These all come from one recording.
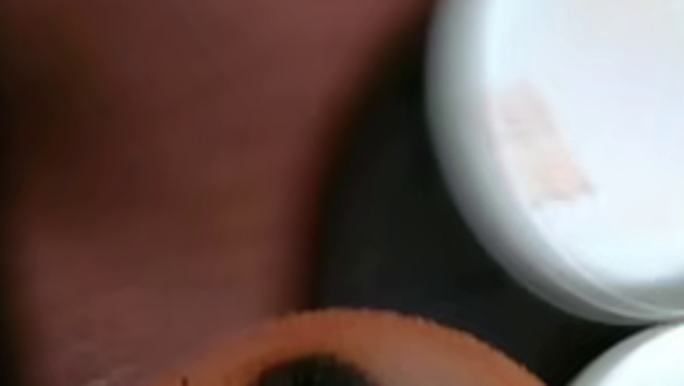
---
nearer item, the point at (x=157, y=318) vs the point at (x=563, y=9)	The point at (x=157, y=318)
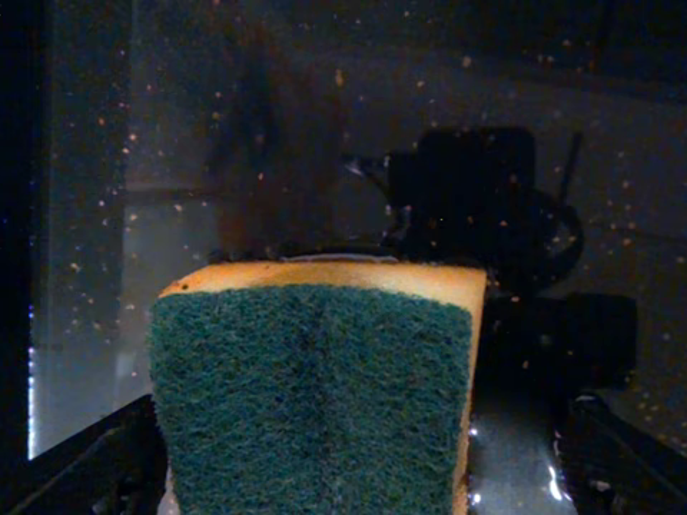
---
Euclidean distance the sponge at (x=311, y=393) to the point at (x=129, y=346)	2.3 in
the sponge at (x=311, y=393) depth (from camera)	3.0 in
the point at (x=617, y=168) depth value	3.3 in
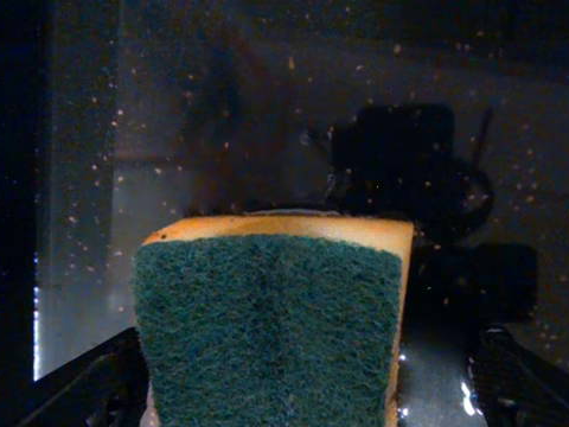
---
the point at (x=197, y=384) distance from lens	3.4 in
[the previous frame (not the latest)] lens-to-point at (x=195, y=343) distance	3.0 in
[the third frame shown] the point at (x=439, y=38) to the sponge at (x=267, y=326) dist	2.9 in
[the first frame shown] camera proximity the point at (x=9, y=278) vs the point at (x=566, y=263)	The point at (x=9, y=278)
